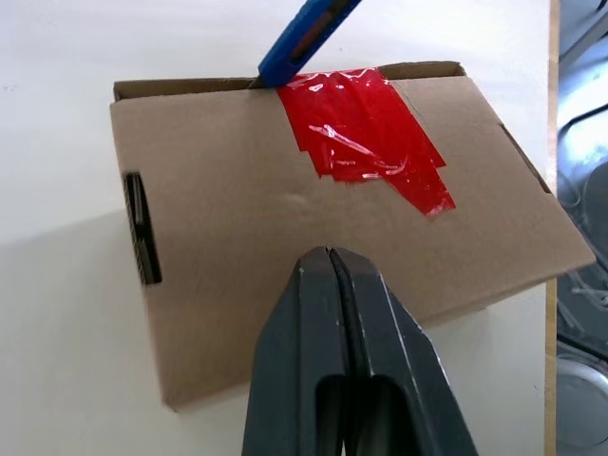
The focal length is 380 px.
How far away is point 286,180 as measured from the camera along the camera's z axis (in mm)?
111

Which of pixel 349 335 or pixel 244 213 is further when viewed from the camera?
pixel 244 213

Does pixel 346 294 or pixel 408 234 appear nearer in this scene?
pixel 346 294

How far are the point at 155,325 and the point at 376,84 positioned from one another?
111 mm

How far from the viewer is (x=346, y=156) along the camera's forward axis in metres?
0.120

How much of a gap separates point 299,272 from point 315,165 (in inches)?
1.66

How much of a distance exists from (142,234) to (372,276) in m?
0.059

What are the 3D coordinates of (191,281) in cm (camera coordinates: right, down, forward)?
(-2.8, 1.3, 9.2)

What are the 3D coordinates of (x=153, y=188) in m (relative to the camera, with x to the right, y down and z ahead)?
(-0.041, -0.011, 0.102)

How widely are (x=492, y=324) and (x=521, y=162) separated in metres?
0.064

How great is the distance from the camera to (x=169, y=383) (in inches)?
3.18

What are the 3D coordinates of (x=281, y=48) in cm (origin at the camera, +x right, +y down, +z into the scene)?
(-0.7, -5.6, 11.6)

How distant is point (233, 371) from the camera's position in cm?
8.5

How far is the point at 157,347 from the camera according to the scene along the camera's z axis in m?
0.084

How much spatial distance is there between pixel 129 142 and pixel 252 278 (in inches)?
2.12

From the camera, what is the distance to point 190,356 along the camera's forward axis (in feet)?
0.277

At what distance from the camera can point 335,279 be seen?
0.263ft

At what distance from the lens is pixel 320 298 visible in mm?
72

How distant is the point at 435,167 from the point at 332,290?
72 millimetres

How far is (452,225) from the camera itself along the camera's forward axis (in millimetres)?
117
